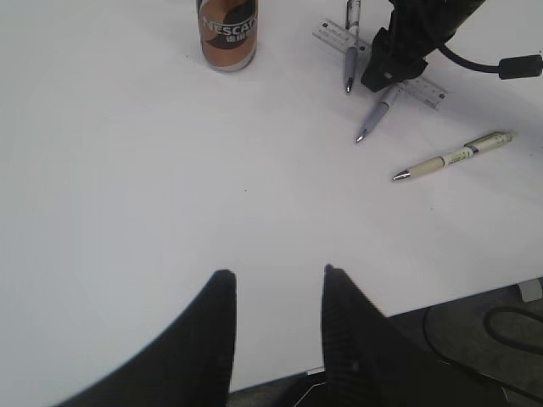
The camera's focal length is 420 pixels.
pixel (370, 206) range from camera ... 0.40 metres
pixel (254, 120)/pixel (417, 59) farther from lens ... pixel (254, 120)
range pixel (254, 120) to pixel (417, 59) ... 0.16 metres
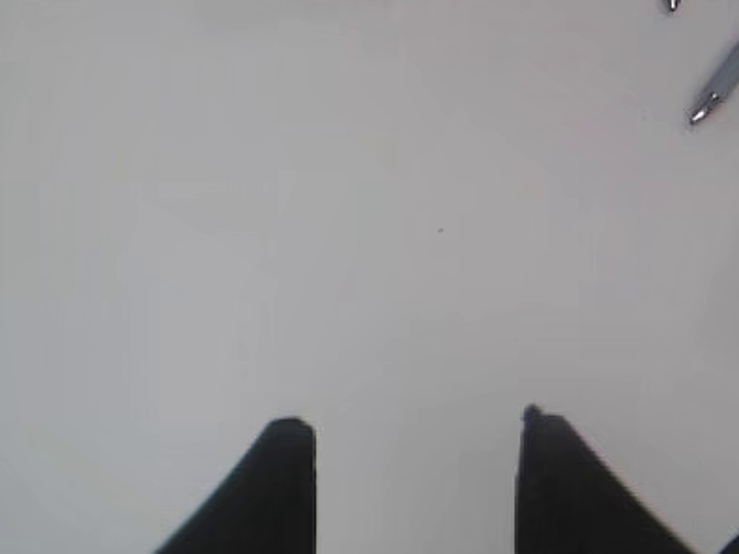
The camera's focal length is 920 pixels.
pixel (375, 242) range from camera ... 0.39 metres
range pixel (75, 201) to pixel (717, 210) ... 0.28 metres
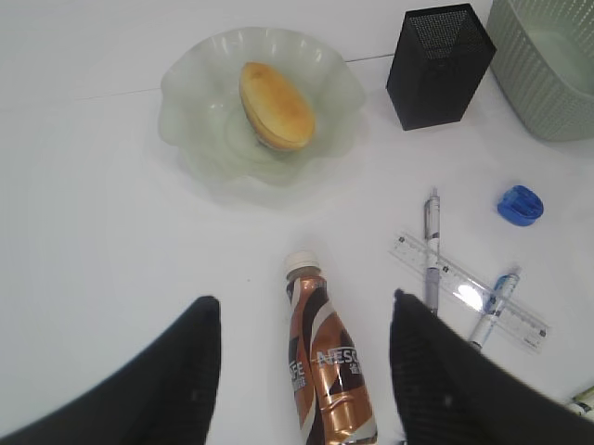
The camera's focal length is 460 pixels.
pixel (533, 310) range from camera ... 0.44 metres
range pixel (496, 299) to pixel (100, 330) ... 0.37 metres
